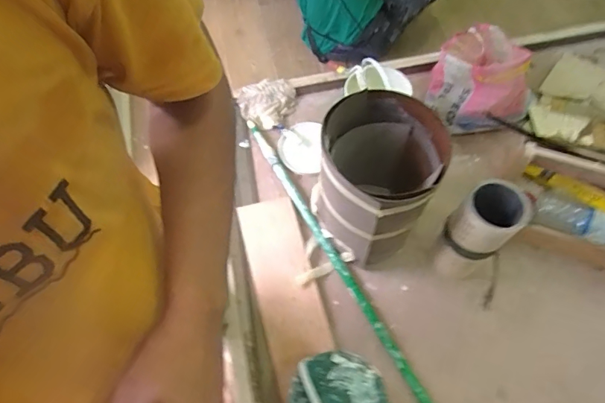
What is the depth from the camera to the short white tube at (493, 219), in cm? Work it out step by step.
Edge pixels: (456, 251), (519, 188)
True size across the line of sight: about 18.8 cm
Size in the image = sqrt((519 - 456)^2 + (251 - 188)^2) = 89 px
Focal length: about 430 px
Distance = focal length * true size / size in the image = 430 * 18.8 / 89 = 90.8 cm
